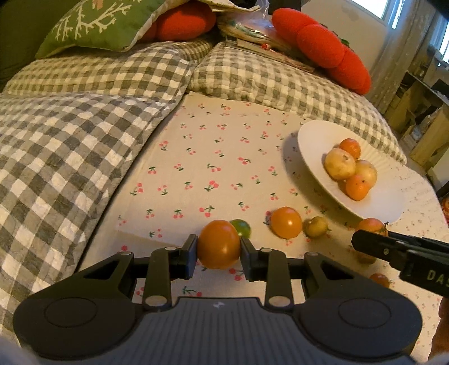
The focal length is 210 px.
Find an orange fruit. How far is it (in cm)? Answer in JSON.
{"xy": [219, 240], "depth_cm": 13.5}
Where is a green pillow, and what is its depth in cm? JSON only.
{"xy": [119, 28], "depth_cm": 26.2}
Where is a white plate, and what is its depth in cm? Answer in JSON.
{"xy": [318, 136], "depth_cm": 30.7}
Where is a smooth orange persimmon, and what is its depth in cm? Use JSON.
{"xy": [356, 186], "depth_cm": 24.3}
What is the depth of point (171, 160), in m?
0.261
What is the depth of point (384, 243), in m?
0.114
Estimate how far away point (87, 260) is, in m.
0.166
